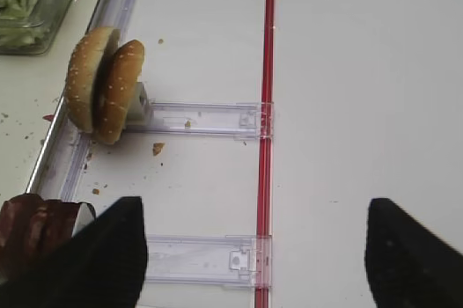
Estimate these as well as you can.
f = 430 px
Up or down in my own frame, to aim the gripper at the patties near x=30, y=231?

Down

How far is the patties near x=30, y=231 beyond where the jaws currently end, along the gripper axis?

5.4 in

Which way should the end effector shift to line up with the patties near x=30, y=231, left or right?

Left

